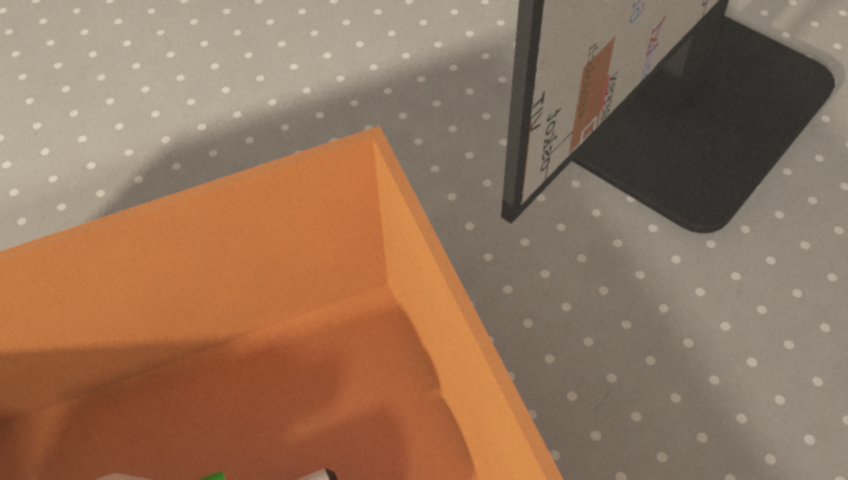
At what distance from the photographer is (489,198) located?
28.64 inches

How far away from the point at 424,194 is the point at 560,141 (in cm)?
20.5

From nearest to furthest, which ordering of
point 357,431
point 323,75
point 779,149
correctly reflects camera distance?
point 357,431
point 779,149
point 323,75

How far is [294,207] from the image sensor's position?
56.6 cm

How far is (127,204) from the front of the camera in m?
0.73

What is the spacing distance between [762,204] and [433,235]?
1.111 feet

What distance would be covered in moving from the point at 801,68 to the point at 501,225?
1.000 feet

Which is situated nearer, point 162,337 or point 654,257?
point 162,337

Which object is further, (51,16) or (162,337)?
(51,16)

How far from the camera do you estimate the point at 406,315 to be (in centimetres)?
65.2

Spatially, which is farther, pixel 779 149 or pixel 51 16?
pixel 51 16

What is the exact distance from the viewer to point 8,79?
31.95 inches

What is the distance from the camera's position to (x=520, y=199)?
546 millimetres

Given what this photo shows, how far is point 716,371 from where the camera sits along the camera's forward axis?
0.64m

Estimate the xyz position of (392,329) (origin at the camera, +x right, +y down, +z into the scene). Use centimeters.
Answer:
(-2.3, 6.5, 66.0)

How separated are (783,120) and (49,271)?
571 mm

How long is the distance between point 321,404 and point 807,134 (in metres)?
0.46

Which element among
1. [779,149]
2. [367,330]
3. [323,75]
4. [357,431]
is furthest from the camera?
[323,75]

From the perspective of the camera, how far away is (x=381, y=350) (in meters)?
0.65

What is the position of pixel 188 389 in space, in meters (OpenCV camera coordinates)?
(-0.164, 0.104, 0.638)

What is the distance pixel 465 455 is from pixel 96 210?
13.97 inches

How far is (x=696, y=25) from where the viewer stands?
0.64 m

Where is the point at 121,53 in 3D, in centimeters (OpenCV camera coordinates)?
(-27.3, -16.8, 82.7)
